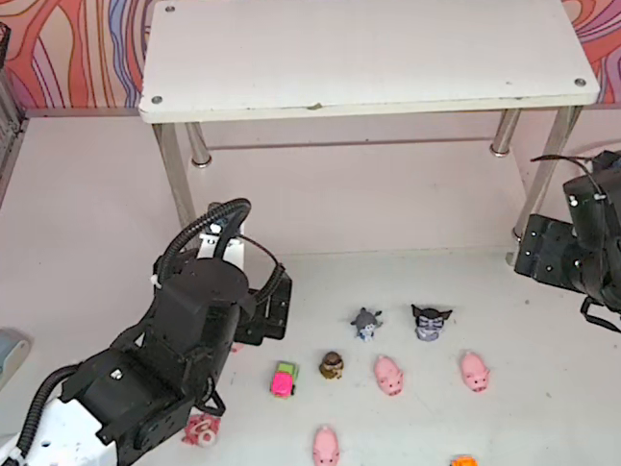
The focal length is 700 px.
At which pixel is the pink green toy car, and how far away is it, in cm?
(283, 379), 89.8 cm
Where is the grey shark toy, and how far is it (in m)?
(365, 323), 0.937 m
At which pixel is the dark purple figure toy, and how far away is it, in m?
(429, 321), 0.918 m
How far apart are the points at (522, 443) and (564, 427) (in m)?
0.06
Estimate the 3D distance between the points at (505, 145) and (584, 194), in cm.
47.0
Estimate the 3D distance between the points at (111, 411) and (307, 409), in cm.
40.9
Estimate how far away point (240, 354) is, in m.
0.94
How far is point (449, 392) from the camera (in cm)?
91.2
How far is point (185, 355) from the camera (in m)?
0.57
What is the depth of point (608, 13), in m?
1.13
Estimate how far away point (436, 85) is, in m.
0.78
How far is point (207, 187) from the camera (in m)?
1.08
